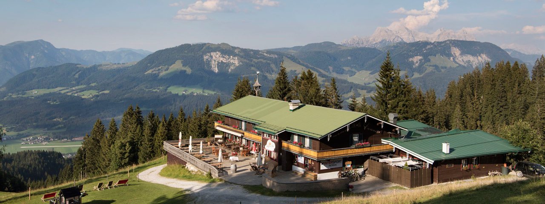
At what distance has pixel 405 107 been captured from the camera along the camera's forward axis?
66.8m

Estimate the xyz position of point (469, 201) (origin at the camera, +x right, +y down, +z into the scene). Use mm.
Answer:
(12749, 6436, 25547)

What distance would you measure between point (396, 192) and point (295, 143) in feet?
39.3

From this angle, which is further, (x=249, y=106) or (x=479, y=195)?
(x=249, y=106)

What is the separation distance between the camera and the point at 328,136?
3856 centimetres

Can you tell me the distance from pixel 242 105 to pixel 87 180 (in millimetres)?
24678

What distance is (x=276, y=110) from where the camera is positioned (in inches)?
2002

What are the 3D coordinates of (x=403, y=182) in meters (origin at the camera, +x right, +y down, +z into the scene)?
(12.37, 7.66, 37.28)

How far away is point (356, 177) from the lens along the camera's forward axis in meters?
39.8

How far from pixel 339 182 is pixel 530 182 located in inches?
575

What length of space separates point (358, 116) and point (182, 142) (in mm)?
29360

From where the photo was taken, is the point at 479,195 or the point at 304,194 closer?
the point at 479,195

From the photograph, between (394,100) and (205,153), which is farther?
(394,100)

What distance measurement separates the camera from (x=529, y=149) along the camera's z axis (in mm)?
40938

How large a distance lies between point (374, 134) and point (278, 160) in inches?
420

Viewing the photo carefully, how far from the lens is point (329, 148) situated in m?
39.5

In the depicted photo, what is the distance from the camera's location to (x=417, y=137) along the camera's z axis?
45438 mm

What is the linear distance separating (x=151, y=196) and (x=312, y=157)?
619 inches

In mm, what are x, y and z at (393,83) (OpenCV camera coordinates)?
(20552, -3153, 67188)

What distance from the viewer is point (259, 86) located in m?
69.4

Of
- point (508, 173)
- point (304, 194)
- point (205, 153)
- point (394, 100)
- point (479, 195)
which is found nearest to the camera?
point (479, 195)

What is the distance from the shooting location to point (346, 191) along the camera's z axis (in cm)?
3566

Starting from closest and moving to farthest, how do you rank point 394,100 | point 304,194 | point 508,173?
1. point 304,194
2. point 508,173
3. point 394,100
